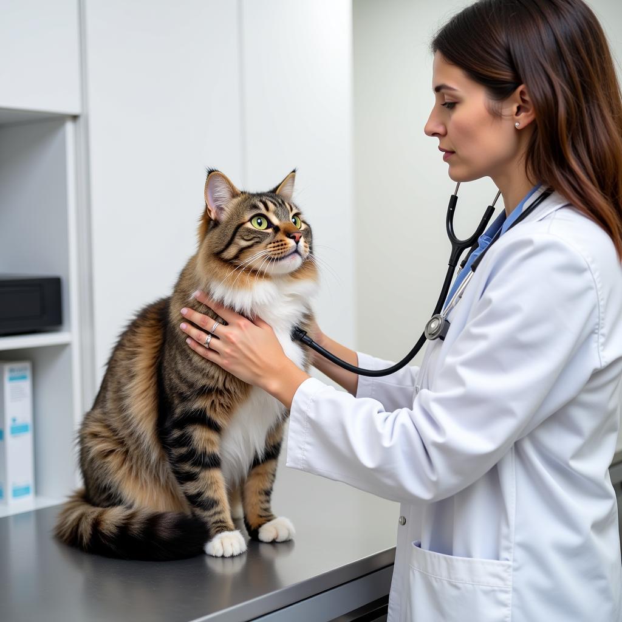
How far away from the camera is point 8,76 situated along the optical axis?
1.62 meters

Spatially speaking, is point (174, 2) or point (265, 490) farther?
point (174, 2)

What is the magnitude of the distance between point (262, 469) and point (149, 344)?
0.34m

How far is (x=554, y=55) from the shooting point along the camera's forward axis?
107 cm

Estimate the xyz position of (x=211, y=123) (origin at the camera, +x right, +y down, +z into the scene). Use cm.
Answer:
(-28, -53, 207)

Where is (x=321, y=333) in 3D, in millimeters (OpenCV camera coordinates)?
(23, 50, 1612)

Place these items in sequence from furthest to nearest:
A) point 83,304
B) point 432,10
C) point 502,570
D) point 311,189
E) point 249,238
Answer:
point 432,10
point 311,189
point 83,304
point 249,238
point 502,570

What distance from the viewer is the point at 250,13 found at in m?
2.15

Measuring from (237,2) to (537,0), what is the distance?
4.02 ft

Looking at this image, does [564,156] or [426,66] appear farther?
[426,66]

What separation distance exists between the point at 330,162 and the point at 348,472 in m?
1.51

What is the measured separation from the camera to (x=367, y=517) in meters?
1.64

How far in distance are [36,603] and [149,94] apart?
49.6 inches

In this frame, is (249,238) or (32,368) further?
(32,368)

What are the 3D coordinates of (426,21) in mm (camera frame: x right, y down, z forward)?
(508, -1278, 3234)

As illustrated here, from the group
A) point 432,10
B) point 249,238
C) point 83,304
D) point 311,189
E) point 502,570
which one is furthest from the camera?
point 432,10

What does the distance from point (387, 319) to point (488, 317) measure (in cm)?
257

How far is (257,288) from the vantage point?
1333mm

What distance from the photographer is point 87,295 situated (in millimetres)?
1816

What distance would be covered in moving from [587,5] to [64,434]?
148 cm

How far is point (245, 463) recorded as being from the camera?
144 cm

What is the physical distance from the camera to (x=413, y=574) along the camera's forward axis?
3.76 ft

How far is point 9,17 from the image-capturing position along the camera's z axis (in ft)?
5.29
